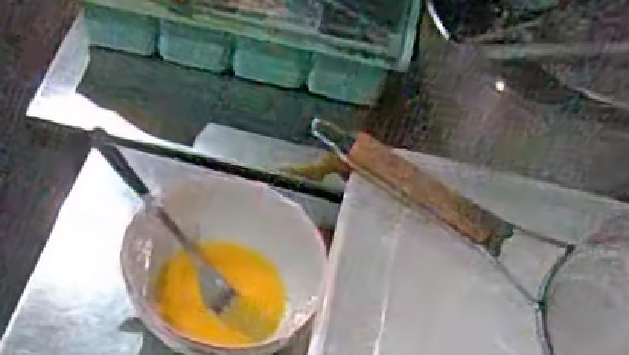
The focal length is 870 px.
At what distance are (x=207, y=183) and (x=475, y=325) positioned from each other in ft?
0.756

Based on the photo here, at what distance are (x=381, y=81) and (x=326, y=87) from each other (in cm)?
5.3

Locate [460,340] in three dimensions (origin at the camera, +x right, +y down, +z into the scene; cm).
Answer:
(9.5, 10.8, 58.4)

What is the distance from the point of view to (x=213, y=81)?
2.787ft

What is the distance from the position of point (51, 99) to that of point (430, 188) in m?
0.364

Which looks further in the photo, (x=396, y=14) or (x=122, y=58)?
(x=122, y=58)

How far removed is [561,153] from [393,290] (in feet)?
0.714

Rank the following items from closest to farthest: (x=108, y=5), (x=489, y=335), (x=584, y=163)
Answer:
1. (x=489, y=335)
2. (x=584, y=163)
3. (x=108, y=5)

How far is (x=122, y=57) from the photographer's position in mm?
861

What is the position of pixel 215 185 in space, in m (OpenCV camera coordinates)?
(-0.078, 0.006, 0.677)

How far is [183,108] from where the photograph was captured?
34.81 inches

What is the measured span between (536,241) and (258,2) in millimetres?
324

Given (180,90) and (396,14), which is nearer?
(396,14)

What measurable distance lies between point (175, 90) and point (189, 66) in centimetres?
4.0

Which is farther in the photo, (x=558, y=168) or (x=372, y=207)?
(x=558, y=168)

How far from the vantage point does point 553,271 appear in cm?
61.9

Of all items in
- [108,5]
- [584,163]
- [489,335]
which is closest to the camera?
[489,335]

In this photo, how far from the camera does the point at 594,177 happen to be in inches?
28.98

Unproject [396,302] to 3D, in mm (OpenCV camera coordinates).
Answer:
(55, 85, 594)

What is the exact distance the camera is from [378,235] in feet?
2.024

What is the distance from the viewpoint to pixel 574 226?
2.095 feet

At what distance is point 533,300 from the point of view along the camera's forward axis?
0.608 m

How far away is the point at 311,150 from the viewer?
30.16 inches
